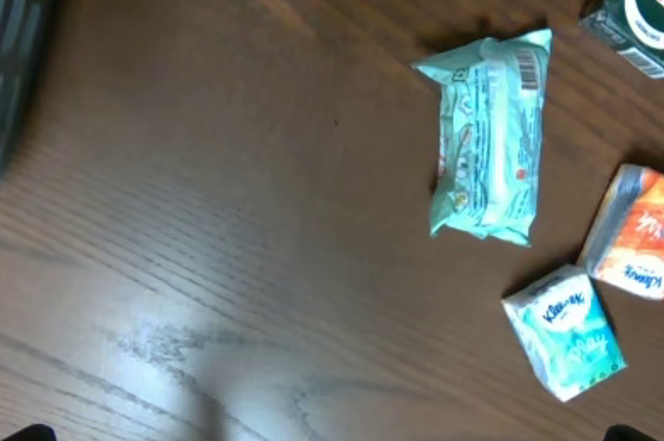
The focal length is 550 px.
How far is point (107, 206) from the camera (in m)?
0.334
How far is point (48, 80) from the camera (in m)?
0.316
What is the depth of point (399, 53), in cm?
32.7
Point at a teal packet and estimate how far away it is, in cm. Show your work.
Position in the image: (491, 73)
Endpoints: (467, 231), (484, 39)
Span in pixels = sqrt((484 - 467)^2 + (231 - 39)^2) = 193 px
Real span ≈ 10.8 cm
Distance = focal length * real span / span in pixels = 550 * 10.8 / 193 = 30.8 cm
